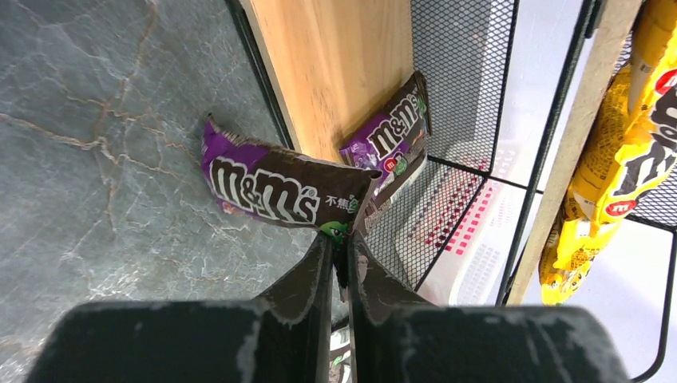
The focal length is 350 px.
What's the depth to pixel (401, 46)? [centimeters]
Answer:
28.6 centimeters
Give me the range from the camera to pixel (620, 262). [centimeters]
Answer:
61.4 centimeters
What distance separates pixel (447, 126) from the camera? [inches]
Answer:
18.8 inches
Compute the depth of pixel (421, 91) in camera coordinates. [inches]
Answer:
12.4 inches
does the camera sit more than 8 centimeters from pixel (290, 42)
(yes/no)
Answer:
yes
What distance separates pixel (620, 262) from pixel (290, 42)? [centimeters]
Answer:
70.5 centimeters
